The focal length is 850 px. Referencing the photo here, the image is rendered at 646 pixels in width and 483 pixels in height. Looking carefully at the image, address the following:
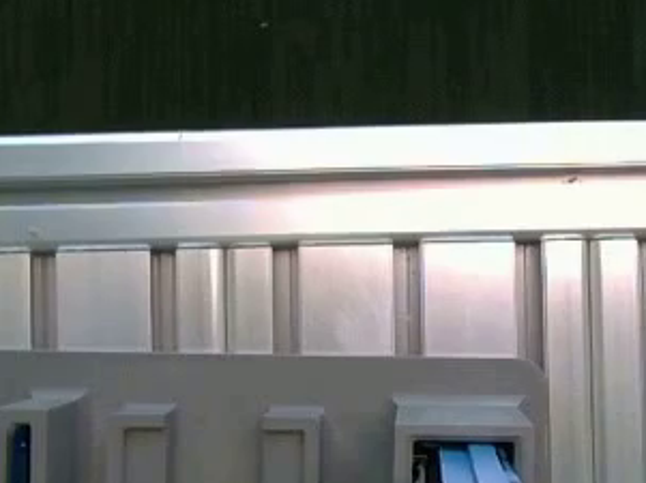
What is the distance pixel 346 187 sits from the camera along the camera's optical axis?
27.9 cm

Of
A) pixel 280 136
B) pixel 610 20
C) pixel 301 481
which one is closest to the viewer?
pixel 301 481

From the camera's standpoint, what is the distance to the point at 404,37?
3.644 ft

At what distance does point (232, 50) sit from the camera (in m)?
1.136

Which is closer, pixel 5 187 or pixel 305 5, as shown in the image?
pixel 5 187

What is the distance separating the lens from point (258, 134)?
0.930 feet

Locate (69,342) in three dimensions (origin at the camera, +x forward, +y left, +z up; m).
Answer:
(0.286, 0.081, -0.033)

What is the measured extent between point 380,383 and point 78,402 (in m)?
0.094

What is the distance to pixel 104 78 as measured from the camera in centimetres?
115.5

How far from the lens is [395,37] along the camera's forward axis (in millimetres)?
1112

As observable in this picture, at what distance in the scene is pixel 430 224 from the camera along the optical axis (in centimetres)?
27.5

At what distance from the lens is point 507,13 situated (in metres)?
1.096

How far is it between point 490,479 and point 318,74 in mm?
974

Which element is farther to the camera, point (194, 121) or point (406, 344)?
point (194, 121)

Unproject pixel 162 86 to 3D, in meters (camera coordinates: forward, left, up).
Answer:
(1.145, 0.206, 0.201)

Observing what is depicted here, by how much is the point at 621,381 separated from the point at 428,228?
80mm

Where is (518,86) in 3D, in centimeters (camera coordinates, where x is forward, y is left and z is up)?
(109.0, -25.5, 20.1)

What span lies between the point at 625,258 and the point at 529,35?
0.885 m

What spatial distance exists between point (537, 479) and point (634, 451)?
3.4 centimetres

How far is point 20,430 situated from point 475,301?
14.2 centimetres

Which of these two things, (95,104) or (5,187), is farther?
(95,104)

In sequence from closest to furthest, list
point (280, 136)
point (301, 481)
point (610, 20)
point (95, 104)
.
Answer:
point (301, 481)
point (280, 136)
point (610, 20)
point (95, 104)

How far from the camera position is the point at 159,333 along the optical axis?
0.284 metres
